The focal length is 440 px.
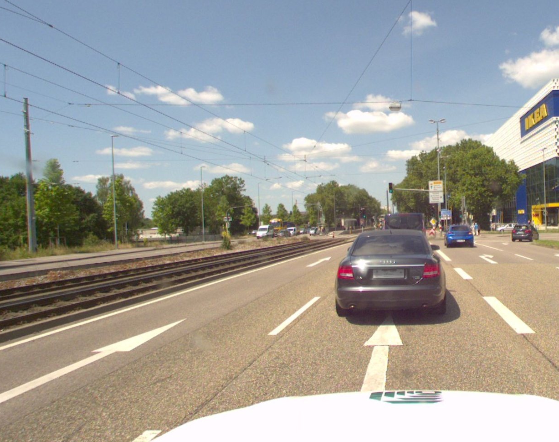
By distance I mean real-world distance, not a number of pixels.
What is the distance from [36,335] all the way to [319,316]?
4.03 meters

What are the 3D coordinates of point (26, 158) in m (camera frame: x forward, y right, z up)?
(41.19, -18.62, 4.85)

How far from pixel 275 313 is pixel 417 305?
266cm

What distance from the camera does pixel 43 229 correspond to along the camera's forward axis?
3289 inches

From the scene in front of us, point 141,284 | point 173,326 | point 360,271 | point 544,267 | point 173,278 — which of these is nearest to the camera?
point 360,271

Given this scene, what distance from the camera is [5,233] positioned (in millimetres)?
81792

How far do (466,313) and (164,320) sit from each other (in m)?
5.02

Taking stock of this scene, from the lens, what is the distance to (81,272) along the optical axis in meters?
20.2

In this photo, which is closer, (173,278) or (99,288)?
(99,288)

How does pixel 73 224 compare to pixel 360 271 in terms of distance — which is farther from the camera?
pixel 73 224

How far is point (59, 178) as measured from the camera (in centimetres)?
4576

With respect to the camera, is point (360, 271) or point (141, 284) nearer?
point (360, 271)

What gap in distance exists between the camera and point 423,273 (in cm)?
633

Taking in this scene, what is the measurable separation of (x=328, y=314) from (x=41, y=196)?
41672 mm

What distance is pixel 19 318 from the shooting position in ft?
31.2

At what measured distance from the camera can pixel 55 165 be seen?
45447 mm

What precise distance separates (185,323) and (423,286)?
154 inches

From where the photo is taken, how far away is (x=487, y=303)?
7.45 m

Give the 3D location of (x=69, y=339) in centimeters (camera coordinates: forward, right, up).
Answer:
(727, -278, -165)

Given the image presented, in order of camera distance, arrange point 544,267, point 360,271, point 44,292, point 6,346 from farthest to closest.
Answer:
point 44,292, point 544,267, point 6,346, point 360,271

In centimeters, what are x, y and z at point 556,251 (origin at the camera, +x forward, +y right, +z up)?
(1996, 1419, -155)

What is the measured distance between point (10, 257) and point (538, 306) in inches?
1491

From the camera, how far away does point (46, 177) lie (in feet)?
148
